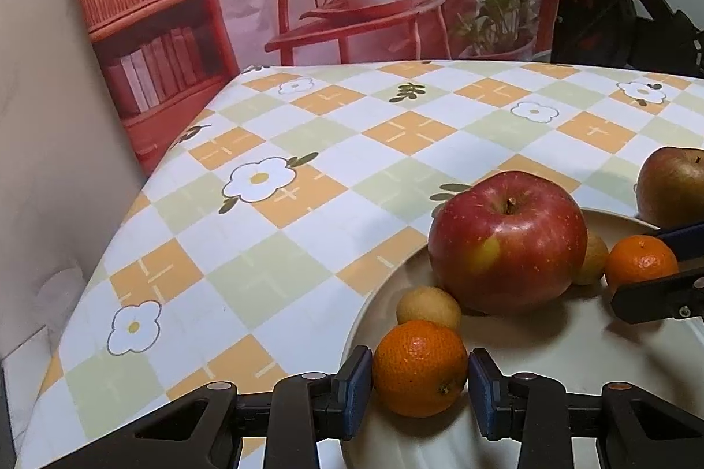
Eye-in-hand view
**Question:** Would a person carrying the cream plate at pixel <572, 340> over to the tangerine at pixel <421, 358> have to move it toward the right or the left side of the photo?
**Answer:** left

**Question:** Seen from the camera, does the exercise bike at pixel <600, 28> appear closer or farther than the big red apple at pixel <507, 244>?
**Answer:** farther

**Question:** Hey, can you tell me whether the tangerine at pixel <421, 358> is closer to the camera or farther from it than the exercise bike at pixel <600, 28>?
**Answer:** closer

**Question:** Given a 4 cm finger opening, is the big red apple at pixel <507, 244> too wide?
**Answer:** yes

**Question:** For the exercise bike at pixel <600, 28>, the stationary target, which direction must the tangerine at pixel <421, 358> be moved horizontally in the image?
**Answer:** right

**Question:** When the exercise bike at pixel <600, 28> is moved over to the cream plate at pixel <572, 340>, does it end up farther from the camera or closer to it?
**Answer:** closer

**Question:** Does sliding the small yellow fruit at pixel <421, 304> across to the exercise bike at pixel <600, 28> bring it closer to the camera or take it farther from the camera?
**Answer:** farther

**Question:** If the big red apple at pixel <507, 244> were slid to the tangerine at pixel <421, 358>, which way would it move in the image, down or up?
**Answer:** down

